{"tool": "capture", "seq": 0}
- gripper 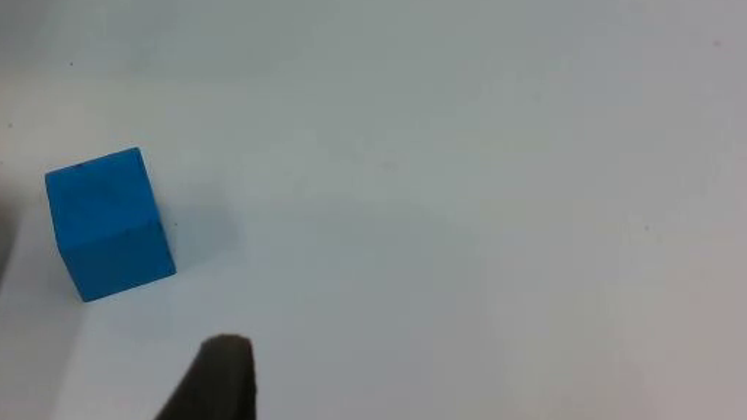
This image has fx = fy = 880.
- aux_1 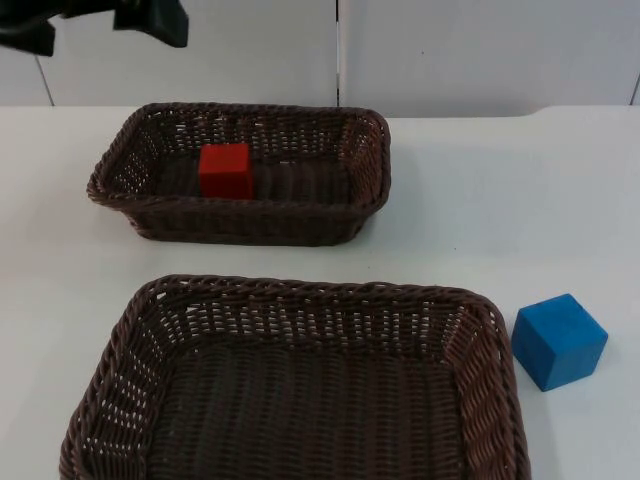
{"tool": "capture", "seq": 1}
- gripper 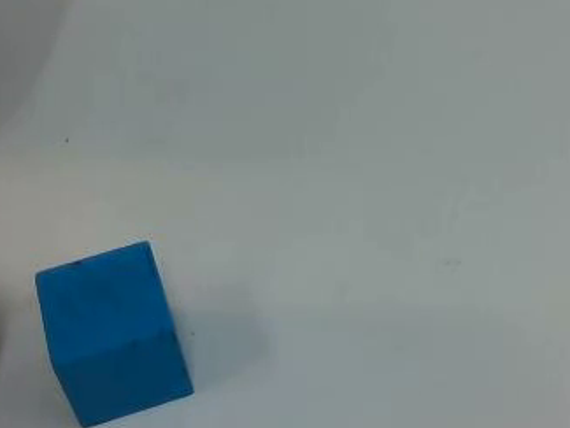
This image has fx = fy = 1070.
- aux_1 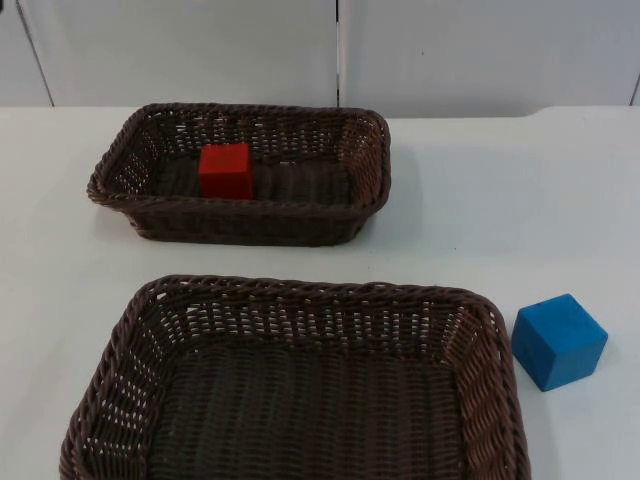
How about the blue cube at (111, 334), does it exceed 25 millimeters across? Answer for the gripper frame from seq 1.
Yes

